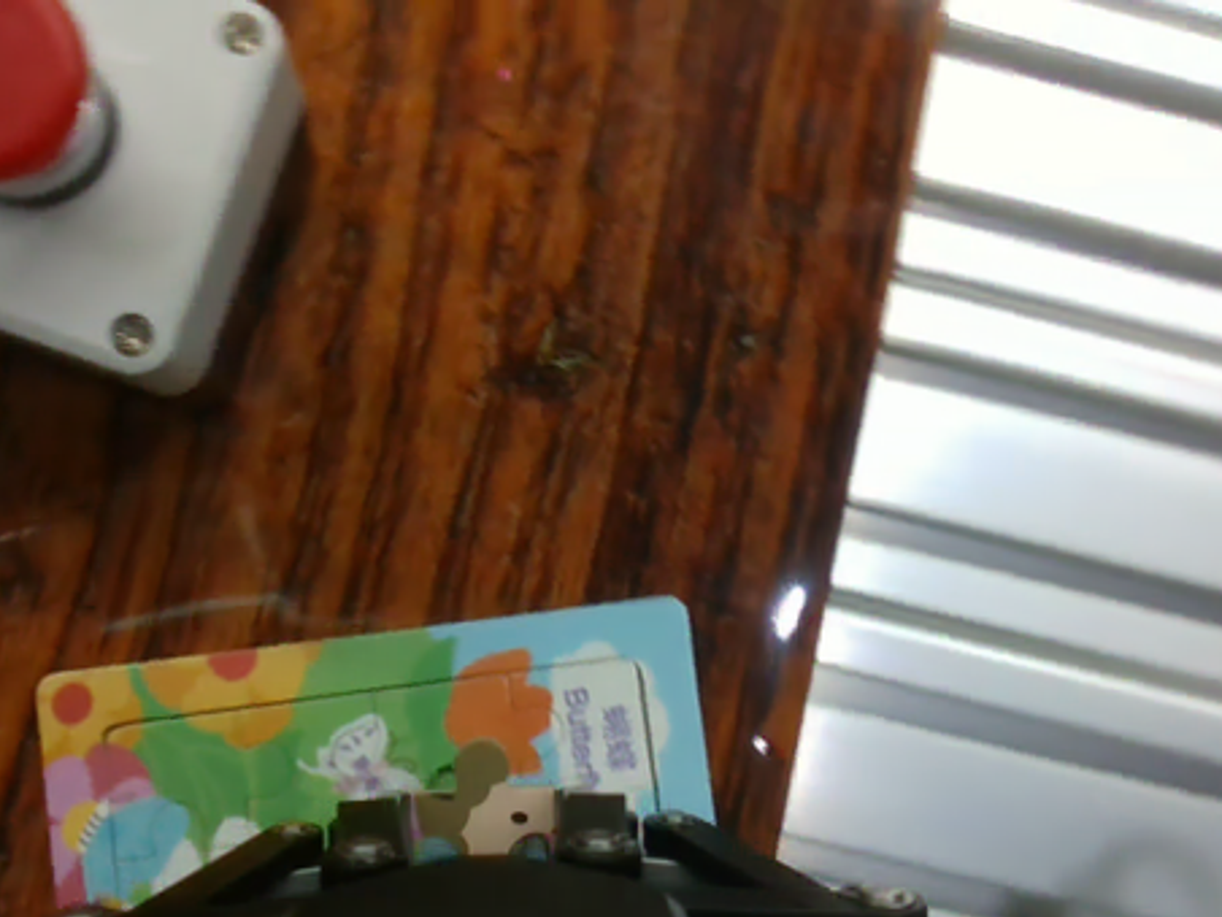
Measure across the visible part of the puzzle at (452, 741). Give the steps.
Actual size ≈ 14.7 cm
Opposite edges: (47, 795), (695, 710)
Apparent size = √((695 − 47)² + (795 − 710)²) = 654 px
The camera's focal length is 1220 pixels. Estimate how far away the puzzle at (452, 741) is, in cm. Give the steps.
Distance = focal length × actual size / apparent size = 1220 × 14.7 / 654 = 27.4 cm
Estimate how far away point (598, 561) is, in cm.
28.7
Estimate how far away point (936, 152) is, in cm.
29.9
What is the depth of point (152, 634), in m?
0.280
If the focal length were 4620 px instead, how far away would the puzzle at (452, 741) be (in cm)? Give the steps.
Distance = focal length × actual size / apparent size = 4620 × 14.7 / 654 = 103.8 cm
